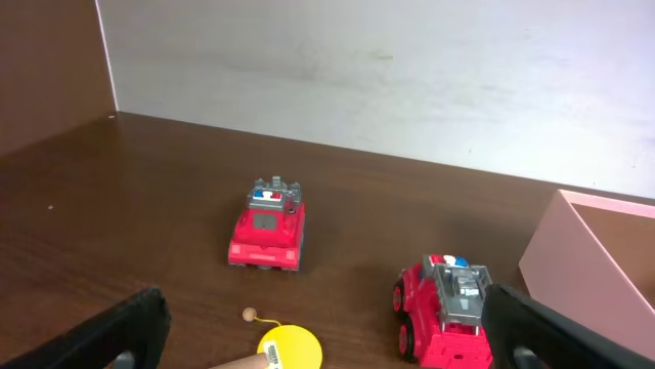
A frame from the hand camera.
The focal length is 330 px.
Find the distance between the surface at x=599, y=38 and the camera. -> 480 millimetres
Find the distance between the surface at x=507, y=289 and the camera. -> 86 millimetres
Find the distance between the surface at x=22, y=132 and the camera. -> 514 millimetres
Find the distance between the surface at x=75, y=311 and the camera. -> 273 millimetres
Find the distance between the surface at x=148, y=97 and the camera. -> 665 millimetres
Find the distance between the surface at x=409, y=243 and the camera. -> 396 millimetres
